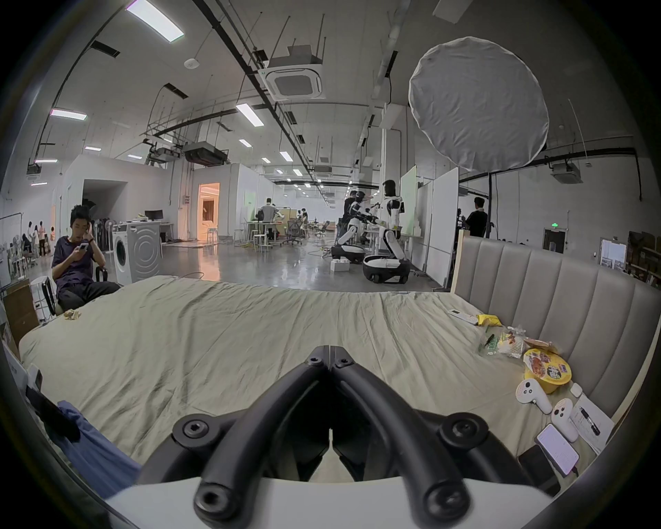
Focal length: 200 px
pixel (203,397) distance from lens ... 0.29 m
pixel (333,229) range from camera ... 6.92 m
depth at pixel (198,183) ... 6.00 m
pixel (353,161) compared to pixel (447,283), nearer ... Pixel (447,283)
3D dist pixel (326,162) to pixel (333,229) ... 3.01 m
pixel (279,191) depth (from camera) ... 7.05 m
